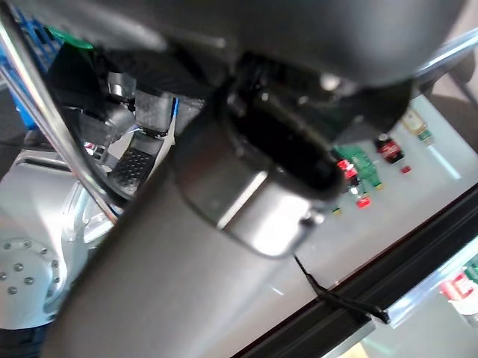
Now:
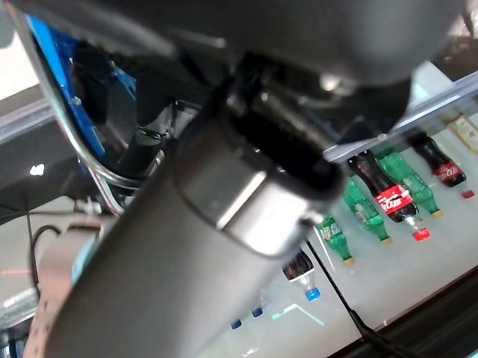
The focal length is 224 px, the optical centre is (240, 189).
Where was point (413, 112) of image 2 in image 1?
hidden
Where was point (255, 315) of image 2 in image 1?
hidden
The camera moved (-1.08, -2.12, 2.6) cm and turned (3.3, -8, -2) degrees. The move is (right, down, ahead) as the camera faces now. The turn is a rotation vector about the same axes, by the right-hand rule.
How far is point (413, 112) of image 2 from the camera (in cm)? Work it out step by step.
In image 1: hidden, so can't triangulate
Depth by eye ≈ 50.3 cm
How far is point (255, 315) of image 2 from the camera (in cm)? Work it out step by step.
In image 1: hidden, so can't triangulate
Depth by eye ≈ 64.3 cm
